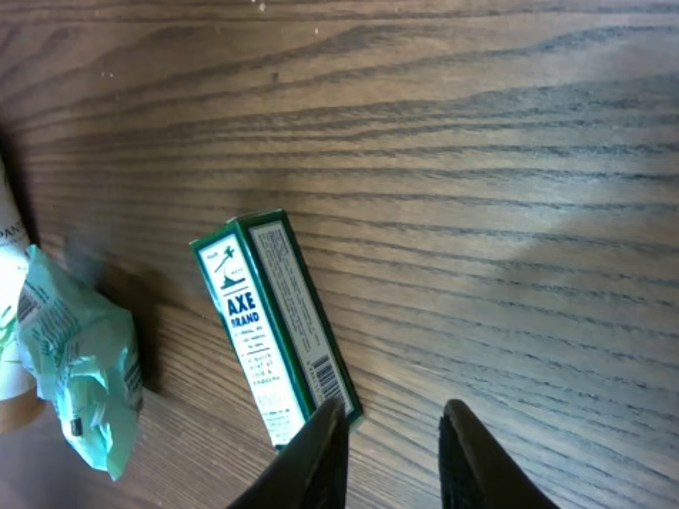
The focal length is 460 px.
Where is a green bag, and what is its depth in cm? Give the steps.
Pixel: (76, 330)
Opposite edges: (68, 274), (92, 466)
Apparent size = sqrt((92 - 68)**2 + (466 - 274)**2) = 193 px
Actual size ~ 10.3 cm
Distance = focal length * actual size / apparent size = 460 * 10.3 / 193 = 24.5 cm
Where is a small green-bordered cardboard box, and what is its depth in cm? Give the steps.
Pixel: (247, 255)
Opposite edges: (231, 345), (322, 309)
Apparent size = sqrt((322 - 231)**2 + (345 - 309)**2) = 98 px
Actual size ~ 3.8 cm
Distance = focal length * actual size / apparent size = 460 * 3.8 / 98 = 17.8 cm
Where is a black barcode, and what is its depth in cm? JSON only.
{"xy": [324, 368], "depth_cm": 18.4}
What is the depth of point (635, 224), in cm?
12.9
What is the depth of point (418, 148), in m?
0.15
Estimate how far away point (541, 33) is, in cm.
12.9
